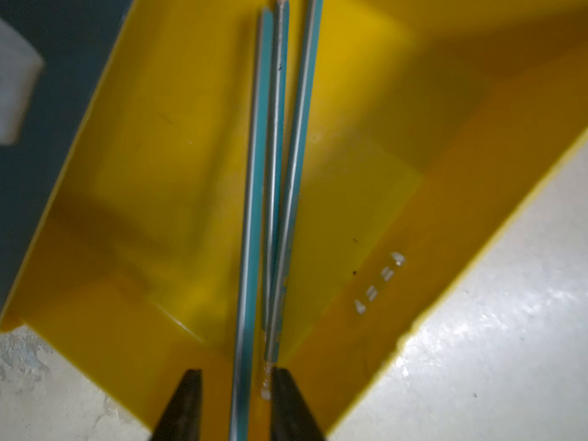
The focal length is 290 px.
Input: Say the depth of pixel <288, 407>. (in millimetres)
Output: 81mm
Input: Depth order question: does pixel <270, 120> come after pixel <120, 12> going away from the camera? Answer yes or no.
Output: yes
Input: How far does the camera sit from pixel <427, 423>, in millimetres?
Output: 156mm
